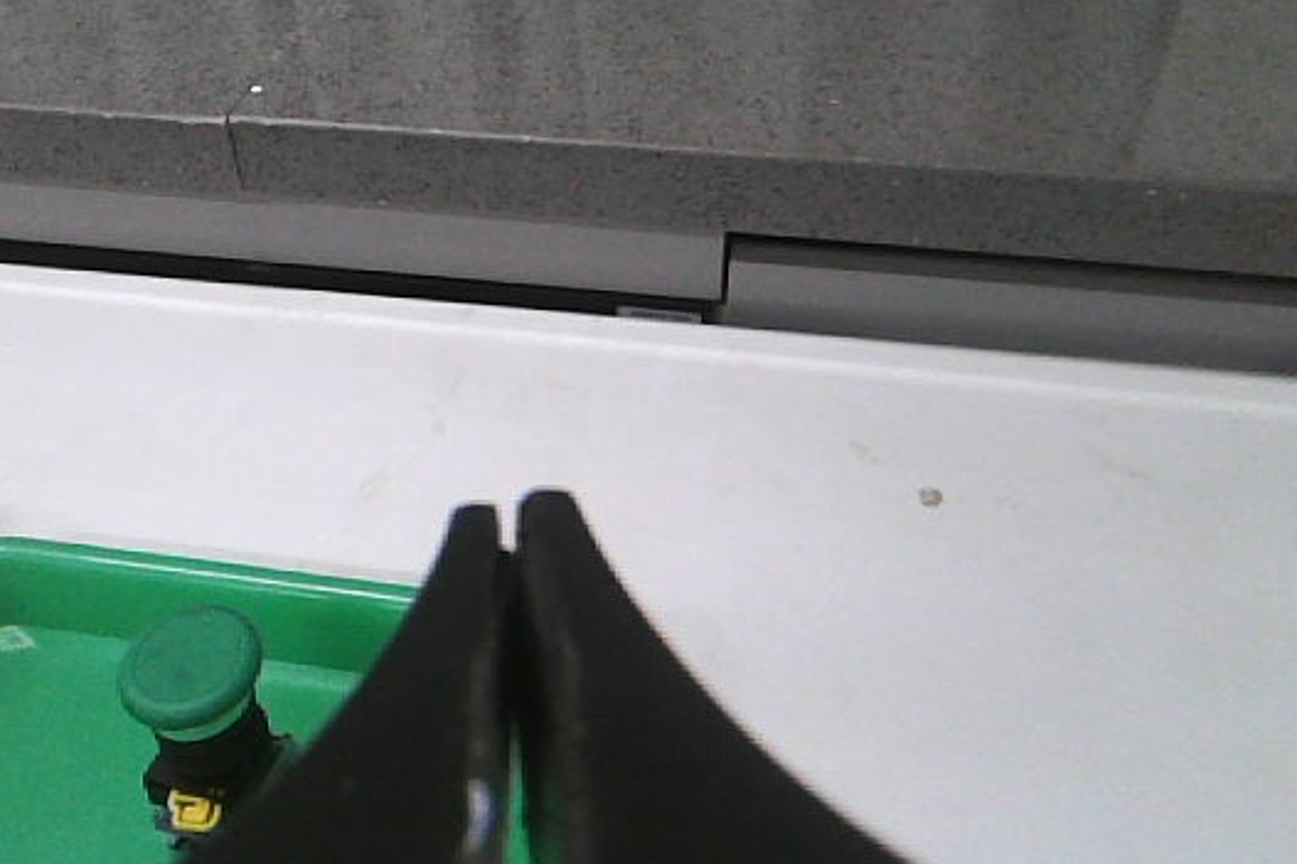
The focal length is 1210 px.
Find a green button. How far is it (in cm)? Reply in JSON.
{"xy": [190, 675], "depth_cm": 32.8}
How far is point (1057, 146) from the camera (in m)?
0.492
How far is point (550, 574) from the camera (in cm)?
9.6
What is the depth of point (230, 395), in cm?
53.8
